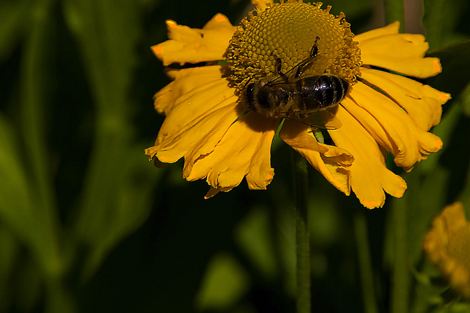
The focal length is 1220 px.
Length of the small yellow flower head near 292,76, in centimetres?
3.2
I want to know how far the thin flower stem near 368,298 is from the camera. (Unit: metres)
0.166
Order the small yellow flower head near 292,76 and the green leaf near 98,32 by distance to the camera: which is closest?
small yellow flower head
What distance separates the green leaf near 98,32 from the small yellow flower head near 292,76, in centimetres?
6.6
